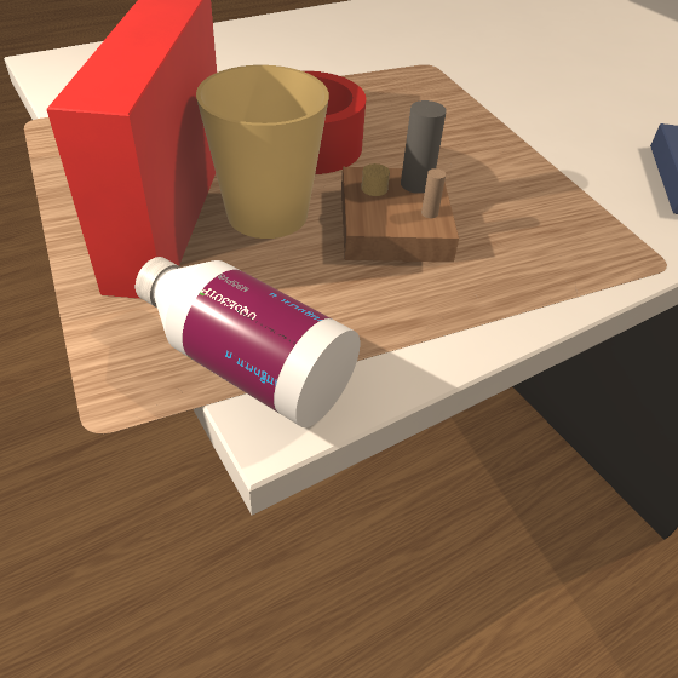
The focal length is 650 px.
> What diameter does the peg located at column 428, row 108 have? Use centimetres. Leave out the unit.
2.6
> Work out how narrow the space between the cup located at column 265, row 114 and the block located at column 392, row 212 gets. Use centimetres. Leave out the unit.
2.5
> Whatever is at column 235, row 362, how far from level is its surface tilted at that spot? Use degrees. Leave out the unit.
71
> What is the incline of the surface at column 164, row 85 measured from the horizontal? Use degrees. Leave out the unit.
90
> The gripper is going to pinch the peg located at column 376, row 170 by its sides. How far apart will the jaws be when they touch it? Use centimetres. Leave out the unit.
2.1
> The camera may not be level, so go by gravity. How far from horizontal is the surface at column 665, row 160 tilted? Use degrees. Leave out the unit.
90
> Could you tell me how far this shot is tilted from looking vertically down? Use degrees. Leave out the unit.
44
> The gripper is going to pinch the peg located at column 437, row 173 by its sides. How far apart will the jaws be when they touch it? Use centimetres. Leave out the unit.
1.3
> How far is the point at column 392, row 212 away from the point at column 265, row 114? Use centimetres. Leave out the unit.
12.5
